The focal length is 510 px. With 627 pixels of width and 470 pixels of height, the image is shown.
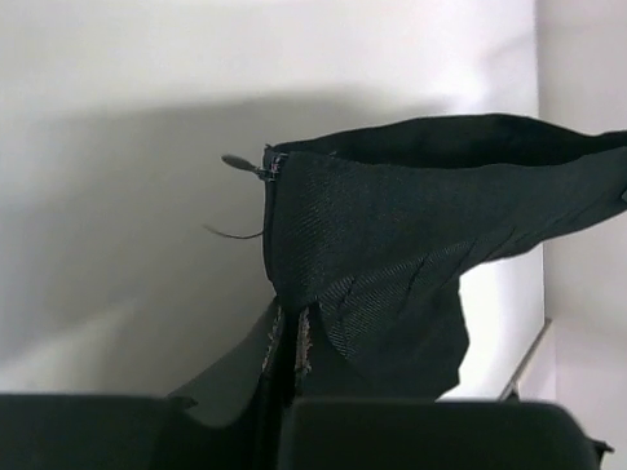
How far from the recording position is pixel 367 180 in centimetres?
15.8

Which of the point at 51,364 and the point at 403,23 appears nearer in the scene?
the point at 51,364

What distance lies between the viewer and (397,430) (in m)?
0.032

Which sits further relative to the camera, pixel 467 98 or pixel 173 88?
pixel 467 98

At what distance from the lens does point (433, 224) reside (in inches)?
7.53

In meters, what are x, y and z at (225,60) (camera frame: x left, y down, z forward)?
(0.052, -0.104, 0.305)

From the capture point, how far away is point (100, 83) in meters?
0.249

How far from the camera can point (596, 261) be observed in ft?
2.637

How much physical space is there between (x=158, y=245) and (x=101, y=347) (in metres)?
0.061

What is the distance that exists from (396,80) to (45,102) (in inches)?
11.74

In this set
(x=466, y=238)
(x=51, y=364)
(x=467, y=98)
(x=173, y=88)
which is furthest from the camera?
(x=467, y=98)

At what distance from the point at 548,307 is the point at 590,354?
10.7cm

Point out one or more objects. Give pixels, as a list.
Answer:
- loose thread (224, 235)

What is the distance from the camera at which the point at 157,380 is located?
28.7cm

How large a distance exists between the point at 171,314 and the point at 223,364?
21.0 centimetres

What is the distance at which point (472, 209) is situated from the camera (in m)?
0.211

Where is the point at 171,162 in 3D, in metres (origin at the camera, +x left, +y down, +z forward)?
(0.079, -0.040, 0.283)

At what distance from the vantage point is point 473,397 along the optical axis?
0.647 metres
